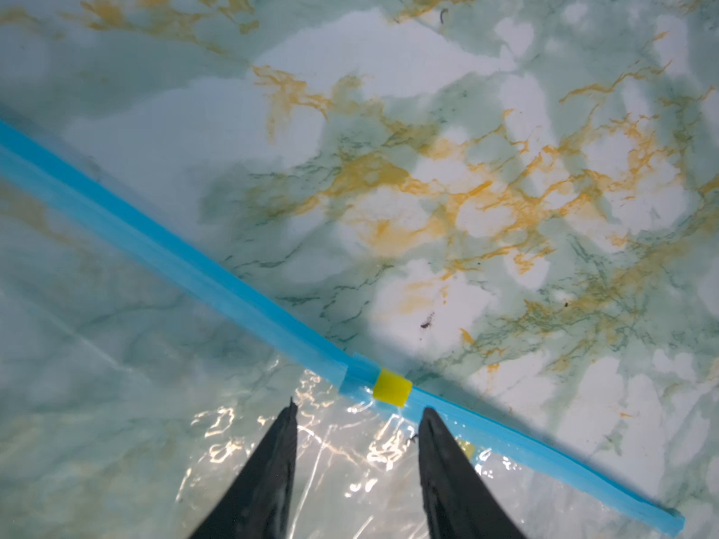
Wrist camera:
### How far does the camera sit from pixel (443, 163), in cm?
About 13.3 centimetres.

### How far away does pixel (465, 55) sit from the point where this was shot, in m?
About 0.131 metres from the camera.

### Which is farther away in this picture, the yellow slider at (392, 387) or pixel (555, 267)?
That's pixel (555, 267).

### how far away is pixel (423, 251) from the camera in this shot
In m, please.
It's 0.135 metres away.

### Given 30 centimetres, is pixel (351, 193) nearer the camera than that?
Yes.

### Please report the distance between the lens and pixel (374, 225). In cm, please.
Roughly 12.7 centimetres from the viewpoint.

